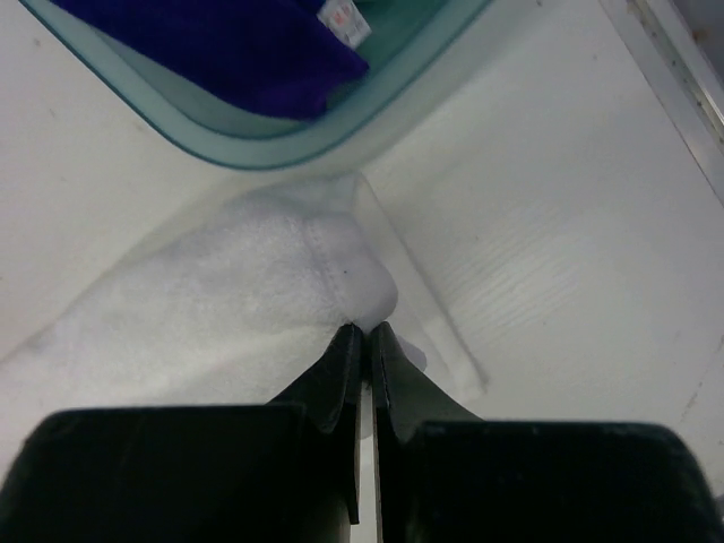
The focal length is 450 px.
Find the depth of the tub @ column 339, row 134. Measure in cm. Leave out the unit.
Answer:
20
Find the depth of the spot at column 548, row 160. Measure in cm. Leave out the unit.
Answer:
27
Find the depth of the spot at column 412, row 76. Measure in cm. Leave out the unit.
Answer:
19
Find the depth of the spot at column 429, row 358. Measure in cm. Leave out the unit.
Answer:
30
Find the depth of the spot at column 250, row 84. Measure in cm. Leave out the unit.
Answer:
23
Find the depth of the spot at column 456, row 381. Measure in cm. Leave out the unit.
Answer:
30
